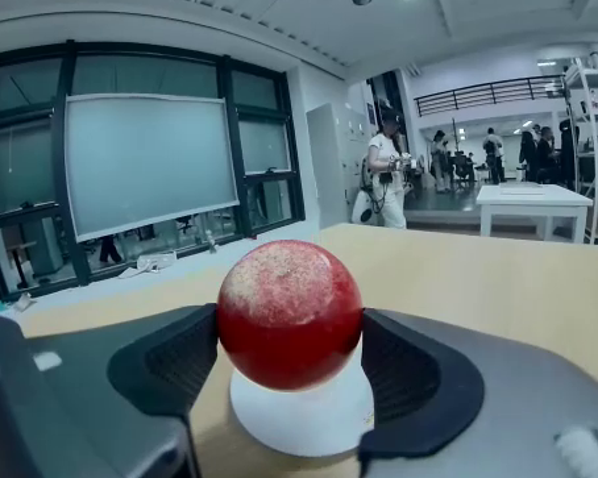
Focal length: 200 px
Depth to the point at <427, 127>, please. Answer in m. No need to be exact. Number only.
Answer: 4.2
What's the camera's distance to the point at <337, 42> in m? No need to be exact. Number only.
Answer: 1.9
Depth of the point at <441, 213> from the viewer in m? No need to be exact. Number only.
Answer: 2.5
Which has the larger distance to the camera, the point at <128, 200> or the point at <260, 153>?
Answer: point at <260, 153>
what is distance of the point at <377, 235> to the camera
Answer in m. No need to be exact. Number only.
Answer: 0.6
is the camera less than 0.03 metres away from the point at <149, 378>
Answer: no
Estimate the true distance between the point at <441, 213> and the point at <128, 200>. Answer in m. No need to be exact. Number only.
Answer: 3.7
